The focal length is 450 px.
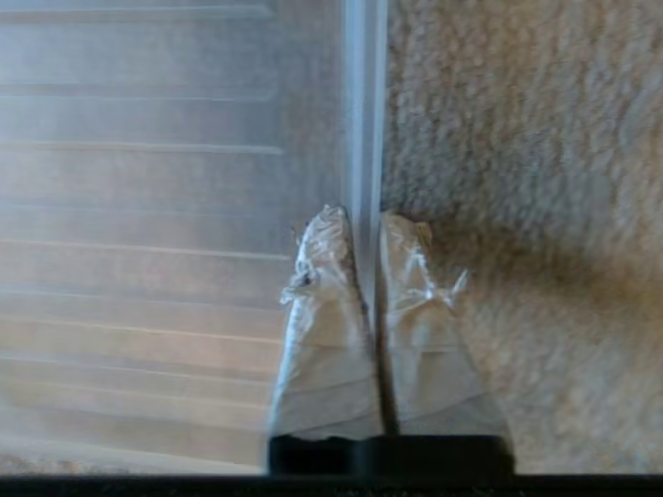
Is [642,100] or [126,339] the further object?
[126,339]

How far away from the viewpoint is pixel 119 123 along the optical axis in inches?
5.03

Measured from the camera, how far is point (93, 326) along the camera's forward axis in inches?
6.59

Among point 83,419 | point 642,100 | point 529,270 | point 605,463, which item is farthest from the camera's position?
point 83,419

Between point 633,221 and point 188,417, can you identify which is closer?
point 633,221

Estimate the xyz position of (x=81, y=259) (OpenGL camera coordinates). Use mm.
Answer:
(-88, -4, -153)

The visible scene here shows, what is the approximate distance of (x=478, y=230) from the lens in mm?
128

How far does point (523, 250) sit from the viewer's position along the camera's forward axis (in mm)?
129

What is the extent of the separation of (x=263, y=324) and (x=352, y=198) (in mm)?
57

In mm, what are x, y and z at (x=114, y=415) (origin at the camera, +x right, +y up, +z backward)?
(-96, -74, -191)

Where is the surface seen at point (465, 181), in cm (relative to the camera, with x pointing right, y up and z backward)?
(3.7, 1.9, -12.3)

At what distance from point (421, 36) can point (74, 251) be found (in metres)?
0.131

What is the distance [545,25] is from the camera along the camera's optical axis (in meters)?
0.103

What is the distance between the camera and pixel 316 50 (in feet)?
0.368

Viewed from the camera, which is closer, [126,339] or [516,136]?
[516,136]

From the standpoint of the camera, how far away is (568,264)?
12.9 centimetres

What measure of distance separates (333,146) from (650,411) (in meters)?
0.139

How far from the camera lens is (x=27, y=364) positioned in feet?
0.601

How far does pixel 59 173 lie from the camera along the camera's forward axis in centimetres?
13.8

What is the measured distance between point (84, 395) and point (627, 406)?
21.1cm

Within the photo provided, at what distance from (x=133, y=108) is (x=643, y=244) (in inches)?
5.86

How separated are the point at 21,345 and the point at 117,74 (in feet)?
0.412

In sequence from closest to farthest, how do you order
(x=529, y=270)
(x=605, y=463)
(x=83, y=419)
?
(x=529, y=270)
(x=605, y=463)
(x=83, y=419)
